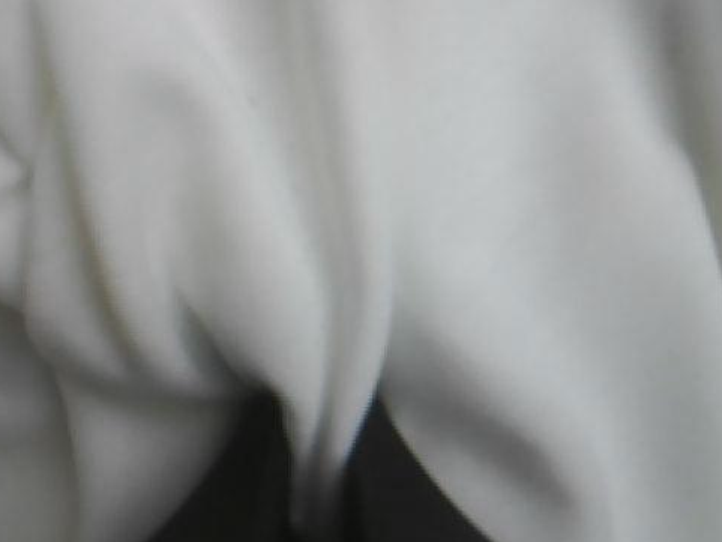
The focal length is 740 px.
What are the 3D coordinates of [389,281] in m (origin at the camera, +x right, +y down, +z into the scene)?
(0.004, 0.002, 0.109)

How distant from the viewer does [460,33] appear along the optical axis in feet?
0.378

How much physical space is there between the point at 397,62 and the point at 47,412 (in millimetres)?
73

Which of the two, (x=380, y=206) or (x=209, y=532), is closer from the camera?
(x=209, y=532)

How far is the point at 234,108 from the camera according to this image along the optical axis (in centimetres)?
10.0

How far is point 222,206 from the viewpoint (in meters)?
0.098

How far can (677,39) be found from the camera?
12.6cm

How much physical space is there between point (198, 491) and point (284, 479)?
0.035 ft

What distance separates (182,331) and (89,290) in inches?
0.53

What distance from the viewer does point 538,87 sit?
0.123 m

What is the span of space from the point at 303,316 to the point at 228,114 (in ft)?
0.095

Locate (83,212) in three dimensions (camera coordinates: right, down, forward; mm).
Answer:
(-37, -8, 96)

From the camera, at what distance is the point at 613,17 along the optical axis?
12.4cm

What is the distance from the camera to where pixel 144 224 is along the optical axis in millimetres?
97

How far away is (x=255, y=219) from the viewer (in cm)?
9.9

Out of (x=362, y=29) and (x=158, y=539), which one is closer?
(x=158, y=539)

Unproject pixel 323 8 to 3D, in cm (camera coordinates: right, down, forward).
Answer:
(-0.5, -3.7, 10.2)

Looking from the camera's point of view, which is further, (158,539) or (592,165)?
(592,165)

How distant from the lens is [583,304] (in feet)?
0.427

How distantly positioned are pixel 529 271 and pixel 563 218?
11 mm

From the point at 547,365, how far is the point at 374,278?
3.7cm
